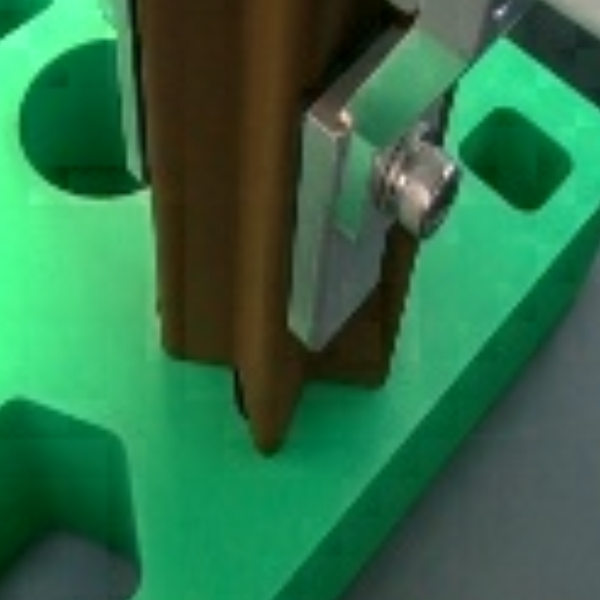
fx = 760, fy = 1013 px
[INFO] camera-to-spot at 26,246 distance: 193 millimeters
[INFO] camera-to-spot at 524,36 distance: 313 millimeters
[INFO] camera-to-spot at 397,109 distance: 112 millimeters
[INFO] camera-to-spot at 285,373 distance: 155 millimeters
[INFO] camera-to-spot at 256,524 distance: 163 millimeters
[INFO] camera-to-spot at 397,539 distance: 219 millimeters
[INFO] the spot at 397,207 distance to camera: 117 millimeters
[INFO] d(the spot at 285,373, the spot at 26,246): 81 millimeters
